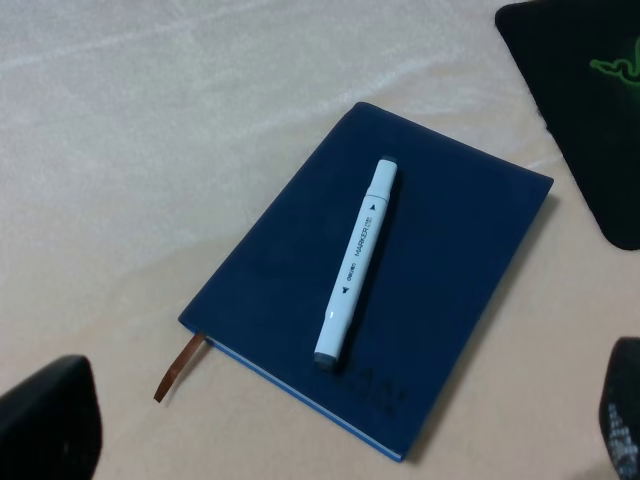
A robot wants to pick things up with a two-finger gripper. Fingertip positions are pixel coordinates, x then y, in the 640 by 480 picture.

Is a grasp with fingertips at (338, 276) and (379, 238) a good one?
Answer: No

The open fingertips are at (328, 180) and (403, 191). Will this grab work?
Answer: No

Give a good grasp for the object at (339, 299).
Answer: [[330, 249], [389, 265]]

